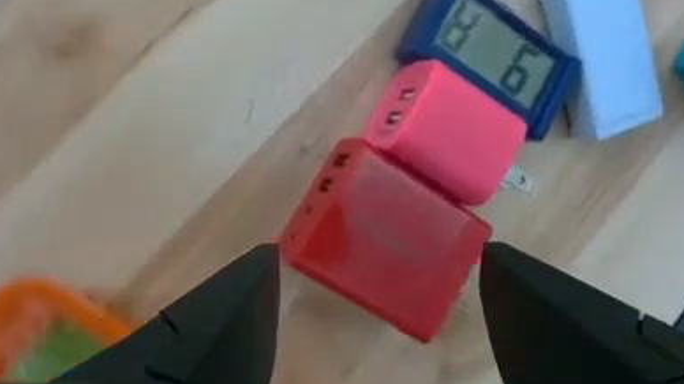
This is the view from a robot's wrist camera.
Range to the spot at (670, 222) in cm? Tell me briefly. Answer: Estimated at 24.3 cm.
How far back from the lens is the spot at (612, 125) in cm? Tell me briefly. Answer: 21.1 cm or so.
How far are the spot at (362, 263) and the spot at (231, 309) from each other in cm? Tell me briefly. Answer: 10.0 cm
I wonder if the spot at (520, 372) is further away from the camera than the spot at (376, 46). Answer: No
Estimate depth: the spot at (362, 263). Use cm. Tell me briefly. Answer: Looks like 17.4 cm.
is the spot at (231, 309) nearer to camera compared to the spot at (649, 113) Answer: Yes
